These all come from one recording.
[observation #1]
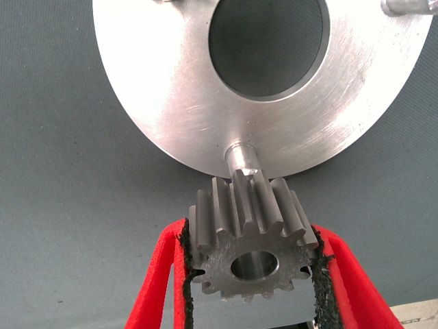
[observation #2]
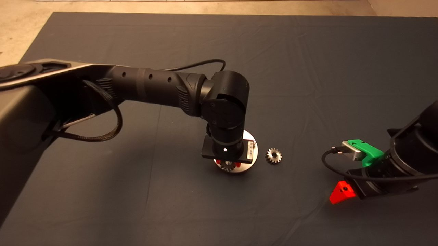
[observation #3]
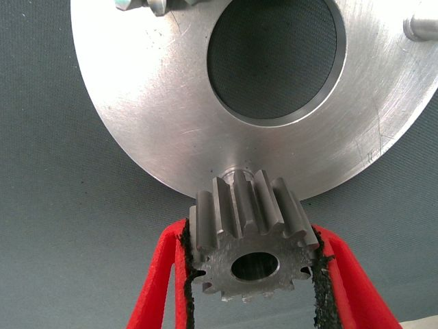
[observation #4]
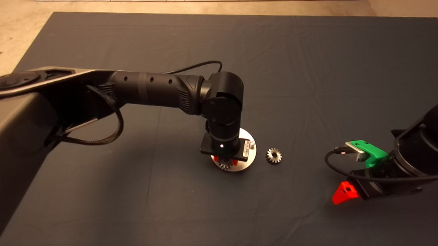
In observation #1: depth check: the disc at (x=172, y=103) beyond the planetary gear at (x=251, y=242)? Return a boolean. true
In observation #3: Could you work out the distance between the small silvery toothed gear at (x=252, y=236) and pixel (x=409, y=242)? 151 millimetres
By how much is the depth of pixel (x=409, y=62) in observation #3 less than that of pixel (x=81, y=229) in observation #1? 59 millimetres
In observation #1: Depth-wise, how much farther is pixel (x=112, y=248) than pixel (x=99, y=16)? 73 millimetres
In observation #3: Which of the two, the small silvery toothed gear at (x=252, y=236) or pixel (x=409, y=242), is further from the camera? pixel (x=409, y=242)
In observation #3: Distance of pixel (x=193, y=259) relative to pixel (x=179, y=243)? 6 millimetres
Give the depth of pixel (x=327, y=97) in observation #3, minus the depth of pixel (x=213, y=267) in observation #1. 24 millimetres
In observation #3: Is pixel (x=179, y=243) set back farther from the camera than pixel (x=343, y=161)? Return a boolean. false
